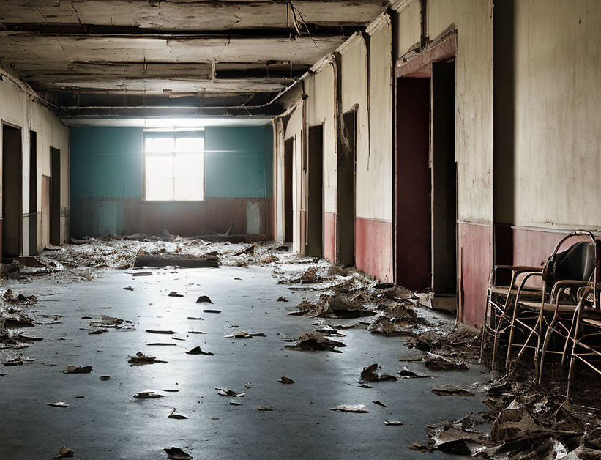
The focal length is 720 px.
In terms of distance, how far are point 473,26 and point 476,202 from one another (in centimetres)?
148

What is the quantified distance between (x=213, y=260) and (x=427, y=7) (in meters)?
6.97

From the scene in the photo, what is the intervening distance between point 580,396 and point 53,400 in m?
2.86

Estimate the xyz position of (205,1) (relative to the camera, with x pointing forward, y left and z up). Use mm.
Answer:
(8019, 1070, 2564)

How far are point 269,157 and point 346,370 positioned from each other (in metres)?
15.0

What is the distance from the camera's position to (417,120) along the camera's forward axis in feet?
26.1

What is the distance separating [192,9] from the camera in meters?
8.35

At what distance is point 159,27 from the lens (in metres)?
9.32

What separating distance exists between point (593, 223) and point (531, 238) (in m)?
0.86

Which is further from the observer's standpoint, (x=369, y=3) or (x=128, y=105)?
(x=128, y=105)

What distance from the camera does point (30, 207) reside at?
1375 centimetres

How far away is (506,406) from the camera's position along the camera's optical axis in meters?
3.84

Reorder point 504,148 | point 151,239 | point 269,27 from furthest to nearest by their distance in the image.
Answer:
point 151,239, point 269,27, point 504,148

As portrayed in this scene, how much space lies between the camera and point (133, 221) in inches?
762

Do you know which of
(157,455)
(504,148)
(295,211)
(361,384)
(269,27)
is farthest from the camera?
(295,211)

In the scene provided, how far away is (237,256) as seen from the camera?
14.2 m

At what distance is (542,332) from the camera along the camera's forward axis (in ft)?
14.8

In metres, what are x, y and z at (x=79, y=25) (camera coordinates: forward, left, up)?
(9.07, 2.82, 2.61)

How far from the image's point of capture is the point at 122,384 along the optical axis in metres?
4.34

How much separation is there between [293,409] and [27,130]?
1128 centimetres

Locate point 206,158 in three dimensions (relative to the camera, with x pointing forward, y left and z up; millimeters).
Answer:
(19420, 2559, 1935)

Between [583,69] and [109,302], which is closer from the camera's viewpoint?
[583,69]

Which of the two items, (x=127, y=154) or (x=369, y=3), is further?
(x=127, y=154)
